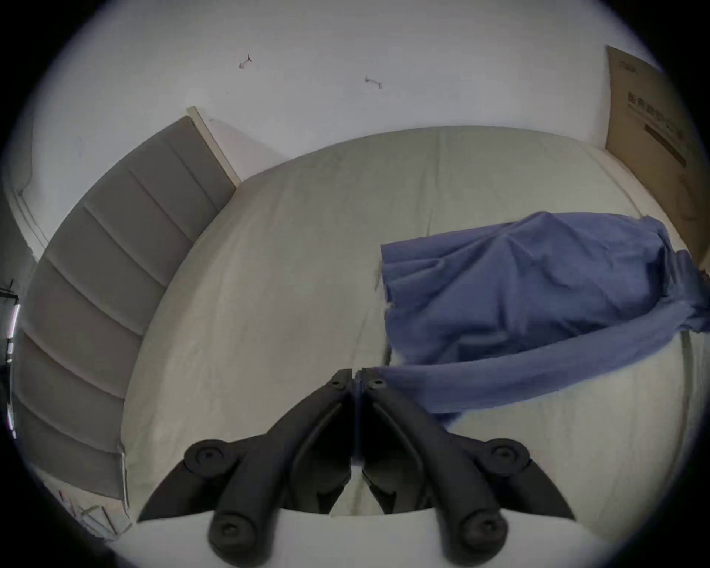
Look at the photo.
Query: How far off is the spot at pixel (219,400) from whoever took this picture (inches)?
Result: about 7.3 in
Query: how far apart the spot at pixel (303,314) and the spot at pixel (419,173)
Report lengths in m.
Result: about 0.299 m
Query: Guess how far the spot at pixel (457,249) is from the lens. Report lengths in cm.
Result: about 20.6 cm
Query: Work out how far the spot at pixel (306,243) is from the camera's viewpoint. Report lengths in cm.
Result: about 29.3 cm
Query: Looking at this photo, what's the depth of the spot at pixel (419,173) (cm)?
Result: about 32.2 cm
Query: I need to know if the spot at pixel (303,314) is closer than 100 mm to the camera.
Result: no
